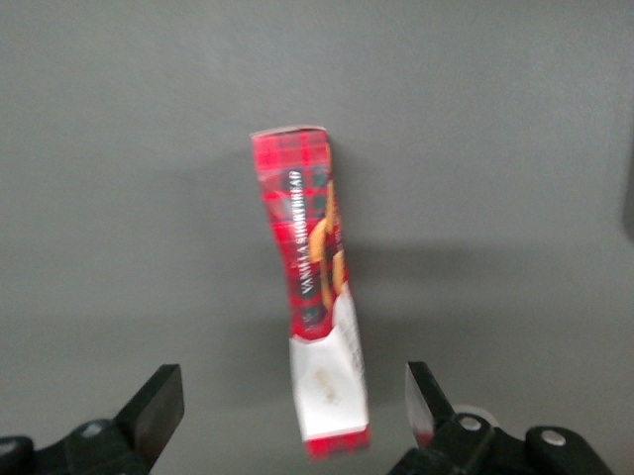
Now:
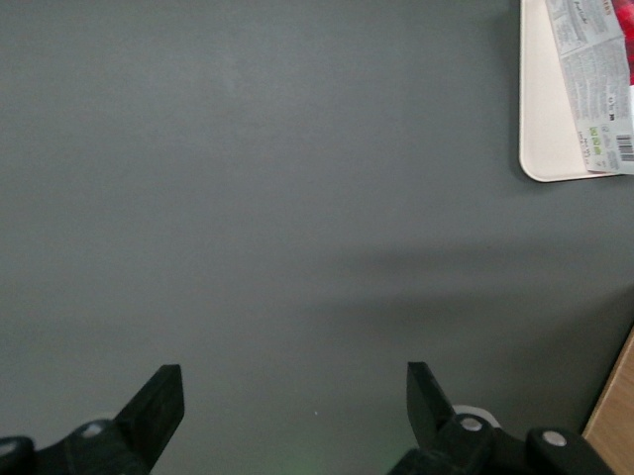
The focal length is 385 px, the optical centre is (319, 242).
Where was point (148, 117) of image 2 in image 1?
[73, 97]
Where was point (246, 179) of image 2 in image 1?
[228, 211]
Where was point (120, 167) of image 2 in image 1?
[21, 175]
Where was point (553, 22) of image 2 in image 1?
out of view
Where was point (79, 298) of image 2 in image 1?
out of view
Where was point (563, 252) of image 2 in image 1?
out of view
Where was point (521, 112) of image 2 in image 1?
out of view
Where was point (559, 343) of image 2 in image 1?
out of view
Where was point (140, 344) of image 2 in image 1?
hidden
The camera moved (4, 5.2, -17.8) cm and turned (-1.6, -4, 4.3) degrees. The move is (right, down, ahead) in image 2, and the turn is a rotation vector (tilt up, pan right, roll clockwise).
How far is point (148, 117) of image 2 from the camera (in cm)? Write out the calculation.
Same point in image 1: (73, 97)
Lens distortion: small
With the camera's turn undone = (73, 97) rotated by (1.6, 4, -4.3) degrees = (97, 108)
Shift in x = 97 - 148 = -51 px
Pixels from centre = 97 - 319 = -222 px
Depth = (focal length * move right - pixels from centre * move ahead) / shift = (385 * 4 - (-222) * (-17.8)) / (-51) = (1540 - 3951.6) / (-51) = -2411.6 / (-51) = 47.3 cm
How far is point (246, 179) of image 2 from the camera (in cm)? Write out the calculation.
Same point in image 1: (228, 211)
Lens distortion: small
With the camera's turn undone = (228, 211) rotated by (1.6, 4, -4.3) degrees = (253, 207)
Shift in y = 207 - 179 = 28 px
Pixels from centre = 207 - 242 = -35 px
Depth = (focal length * move down - pixels from centre * move ahead) / shift = (385 * 5.2 - (-35) * (-17.8)) / 28 = (2002 - 623) / 28 = 1379 / 28 = 49.2 cm
